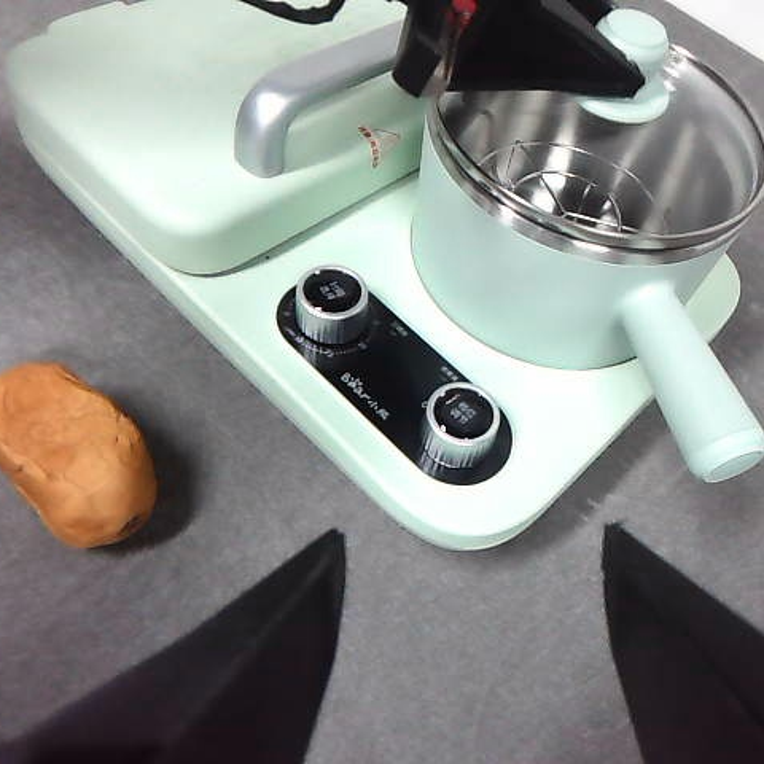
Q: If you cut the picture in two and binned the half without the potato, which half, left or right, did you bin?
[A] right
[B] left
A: A
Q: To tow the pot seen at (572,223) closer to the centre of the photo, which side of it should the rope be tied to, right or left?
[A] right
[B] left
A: B
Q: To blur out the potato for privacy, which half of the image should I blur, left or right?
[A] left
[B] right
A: A
